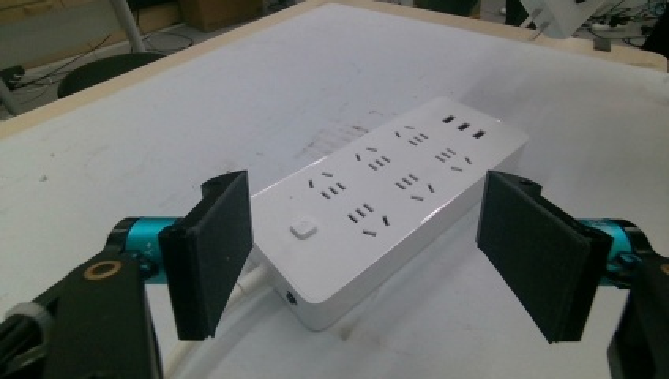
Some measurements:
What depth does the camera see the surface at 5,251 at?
22.5 cm
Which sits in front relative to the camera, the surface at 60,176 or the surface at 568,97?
the surface at 60,176
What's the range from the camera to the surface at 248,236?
11.0 cm
